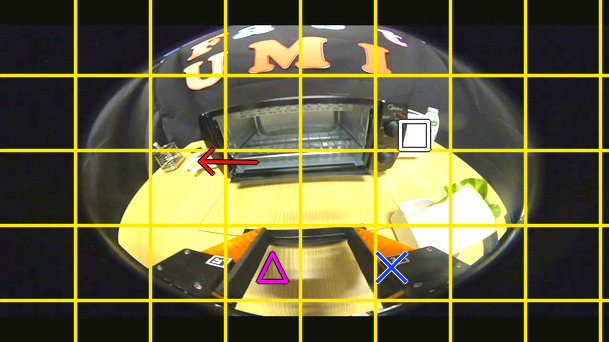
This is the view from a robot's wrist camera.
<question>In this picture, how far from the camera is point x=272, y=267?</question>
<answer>0.178 m</answer>
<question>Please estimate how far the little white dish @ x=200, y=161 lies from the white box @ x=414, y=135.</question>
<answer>0.654 m</answer>
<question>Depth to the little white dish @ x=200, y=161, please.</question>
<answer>0.430 m</answer>
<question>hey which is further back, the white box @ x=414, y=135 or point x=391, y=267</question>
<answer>the white box @ x=414, y=135</answer>
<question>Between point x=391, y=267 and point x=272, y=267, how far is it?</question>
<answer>0.173 m</answer>
